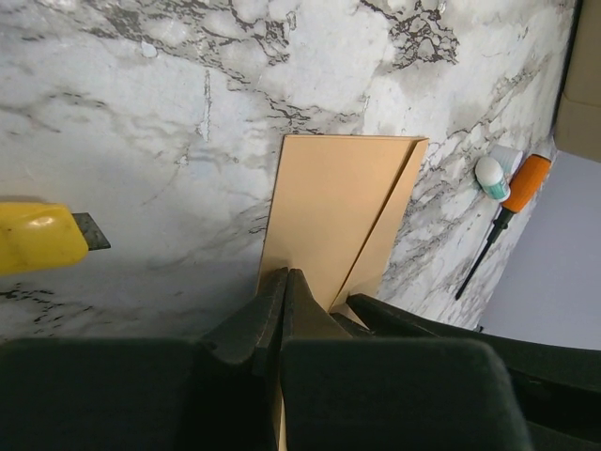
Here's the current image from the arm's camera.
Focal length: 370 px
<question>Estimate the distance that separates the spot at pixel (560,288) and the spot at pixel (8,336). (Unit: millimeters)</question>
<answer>799 millimeters</answer>
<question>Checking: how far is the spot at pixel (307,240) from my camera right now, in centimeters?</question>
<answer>15.7 centimeters</answer>
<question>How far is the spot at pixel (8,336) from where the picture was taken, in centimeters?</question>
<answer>8.3 centimeters</answer>
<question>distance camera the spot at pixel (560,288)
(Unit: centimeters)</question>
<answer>66.8 centimeters</answer>
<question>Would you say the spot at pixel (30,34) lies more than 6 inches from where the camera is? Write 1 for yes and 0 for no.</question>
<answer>0</answer>
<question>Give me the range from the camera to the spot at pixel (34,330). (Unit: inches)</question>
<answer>3.4 inches</answer>
